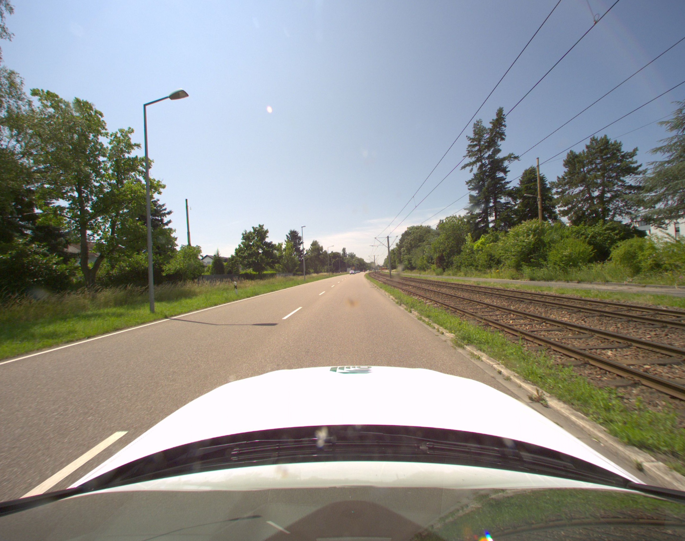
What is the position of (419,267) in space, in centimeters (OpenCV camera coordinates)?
(1915, -28, 6804)

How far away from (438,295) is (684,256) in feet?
42.0

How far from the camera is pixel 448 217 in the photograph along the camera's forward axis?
49574mm

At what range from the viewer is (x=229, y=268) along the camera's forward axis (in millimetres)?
50281

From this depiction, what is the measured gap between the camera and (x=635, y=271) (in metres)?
15.8

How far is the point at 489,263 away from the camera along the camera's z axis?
3224 cm

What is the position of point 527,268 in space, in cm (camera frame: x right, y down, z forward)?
(1641, -7, 2339)

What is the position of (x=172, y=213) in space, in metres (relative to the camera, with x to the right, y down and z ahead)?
(-19.19, -6.01, 28.09)

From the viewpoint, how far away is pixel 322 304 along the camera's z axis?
40.1 ft

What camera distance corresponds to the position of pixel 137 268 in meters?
21.3

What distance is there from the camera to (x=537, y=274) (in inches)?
879

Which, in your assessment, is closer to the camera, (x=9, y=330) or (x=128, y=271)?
(x=9, y=330)

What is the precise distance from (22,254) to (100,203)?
479cm

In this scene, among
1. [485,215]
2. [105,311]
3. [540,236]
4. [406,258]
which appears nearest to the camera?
[105,311]

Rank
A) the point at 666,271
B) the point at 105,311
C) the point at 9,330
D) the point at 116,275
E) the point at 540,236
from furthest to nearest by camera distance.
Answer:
the point at 540,236, the point at 116,275, the point at 666,271, the point at 105,311, the point at 9,330

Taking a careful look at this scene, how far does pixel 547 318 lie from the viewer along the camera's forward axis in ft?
22.5

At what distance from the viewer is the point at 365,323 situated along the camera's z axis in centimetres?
744

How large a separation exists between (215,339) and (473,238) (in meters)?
48.7

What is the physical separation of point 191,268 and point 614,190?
4681cm

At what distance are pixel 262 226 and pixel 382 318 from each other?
4075 cm

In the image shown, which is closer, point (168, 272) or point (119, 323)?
point (119, 323)

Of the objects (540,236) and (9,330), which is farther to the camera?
(540,236)

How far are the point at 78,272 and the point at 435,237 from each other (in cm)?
5831
